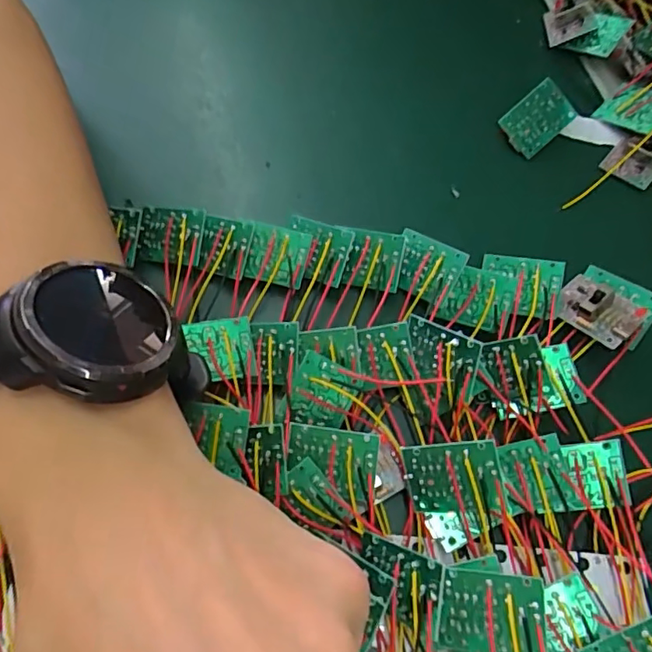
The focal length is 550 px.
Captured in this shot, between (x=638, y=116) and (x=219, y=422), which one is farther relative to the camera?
(x=638, y=116)

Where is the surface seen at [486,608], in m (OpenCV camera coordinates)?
(0.053, 0.093, 0.183)

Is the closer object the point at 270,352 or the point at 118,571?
the point at 118,571

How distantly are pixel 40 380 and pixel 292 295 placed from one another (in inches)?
4.97

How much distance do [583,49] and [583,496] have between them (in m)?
0.261

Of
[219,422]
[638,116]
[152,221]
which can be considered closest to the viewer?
[219,422]

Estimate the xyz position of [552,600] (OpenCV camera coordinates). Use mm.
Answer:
(80, 97, 196)

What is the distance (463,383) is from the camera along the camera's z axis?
21.6 centimetres

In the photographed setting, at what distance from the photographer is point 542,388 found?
217mm

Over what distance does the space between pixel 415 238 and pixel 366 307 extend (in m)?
0.040

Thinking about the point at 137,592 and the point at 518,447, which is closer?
the point at 137,592

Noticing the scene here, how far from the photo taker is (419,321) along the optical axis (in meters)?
0.228

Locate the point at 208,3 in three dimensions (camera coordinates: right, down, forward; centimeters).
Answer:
(-8.6, -23.8, 40.9)

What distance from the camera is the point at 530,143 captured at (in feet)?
0.979

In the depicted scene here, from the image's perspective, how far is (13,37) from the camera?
0.225 meters

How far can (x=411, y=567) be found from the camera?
0.191 meters

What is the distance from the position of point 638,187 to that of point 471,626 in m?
0.237

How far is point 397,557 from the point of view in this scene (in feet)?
0.639

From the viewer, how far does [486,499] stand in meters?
0.199

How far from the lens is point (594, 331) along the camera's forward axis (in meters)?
0.241

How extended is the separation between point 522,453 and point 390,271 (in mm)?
95

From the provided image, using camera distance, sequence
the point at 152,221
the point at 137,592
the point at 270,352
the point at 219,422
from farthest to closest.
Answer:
the point at 152,221 → the point at 270,352 → the point at 219,422 → the point at 137,592

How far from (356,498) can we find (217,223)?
13.7 cm
